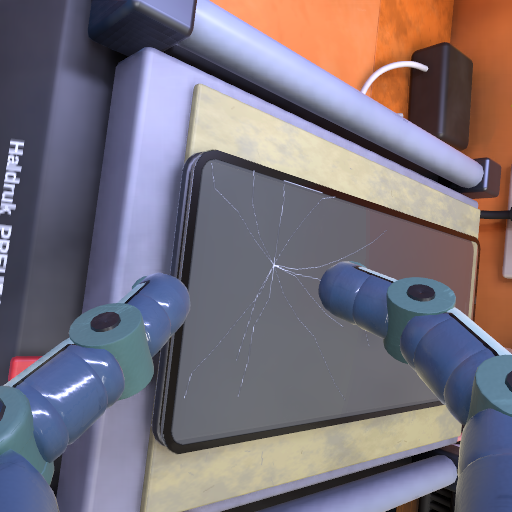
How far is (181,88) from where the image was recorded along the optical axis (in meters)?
0.113

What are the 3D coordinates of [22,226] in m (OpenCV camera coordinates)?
(-0.053, -0.007, 0.108)

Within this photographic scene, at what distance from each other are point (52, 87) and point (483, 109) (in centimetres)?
34.8

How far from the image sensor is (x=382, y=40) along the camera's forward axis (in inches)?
13.04

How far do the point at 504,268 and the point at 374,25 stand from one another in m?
0.189

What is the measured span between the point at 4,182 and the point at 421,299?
9.3 centimetres

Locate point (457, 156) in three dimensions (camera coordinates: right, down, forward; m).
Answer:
(0.083, -0.041, 0.197)

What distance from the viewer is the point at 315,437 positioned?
14.5 cm

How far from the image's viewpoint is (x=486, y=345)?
0.065 m

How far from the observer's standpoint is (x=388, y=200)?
0.551ft

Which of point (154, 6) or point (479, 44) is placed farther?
point (479, 44)

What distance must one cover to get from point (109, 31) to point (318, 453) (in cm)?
12.9

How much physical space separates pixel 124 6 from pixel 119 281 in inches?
2.28

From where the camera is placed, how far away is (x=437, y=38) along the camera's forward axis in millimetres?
382

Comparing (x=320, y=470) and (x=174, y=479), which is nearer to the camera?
(x=174, y=479)

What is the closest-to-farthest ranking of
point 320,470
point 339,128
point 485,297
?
point 320,470, point 339,128, point 485,297

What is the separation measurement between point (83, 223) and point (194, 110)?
0.038 metres

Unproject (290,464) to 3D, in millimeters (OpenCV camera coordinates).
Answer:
(10, 60, 138)

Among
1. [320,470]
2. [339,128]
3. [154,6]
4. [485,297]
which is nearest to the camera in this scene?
[154,6]

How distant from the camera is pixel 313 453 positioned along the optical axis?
0.145 m

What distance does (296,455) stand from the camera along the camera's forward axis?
0.140 m

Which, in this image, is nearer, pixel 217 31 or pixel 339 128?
pixel 217 31

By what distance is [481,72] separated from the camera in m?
0.373
